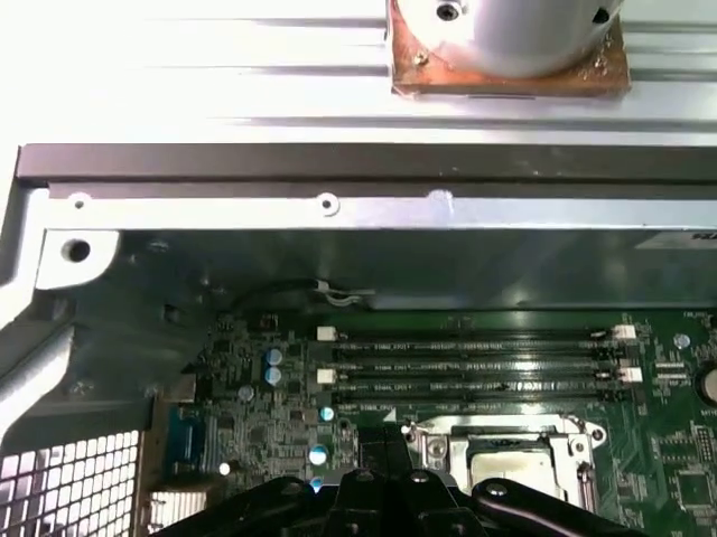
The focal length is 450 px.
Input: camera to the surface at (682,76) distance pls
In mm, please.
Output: Maybe 298 millimetres.
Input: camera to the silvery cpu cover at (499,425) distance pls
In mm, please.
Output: Maybe 218 millimetres.
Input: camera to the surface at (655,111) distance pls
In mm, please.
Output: Maybe 290 millimetres.
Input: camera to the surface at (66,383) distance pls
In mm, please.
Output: Maybe 107 millimetres.
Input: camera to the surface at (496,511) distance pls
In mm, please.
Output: Maybe 103 millimetres.
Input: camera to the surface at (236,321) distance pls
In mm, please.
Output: Maybe 232 millimetres.
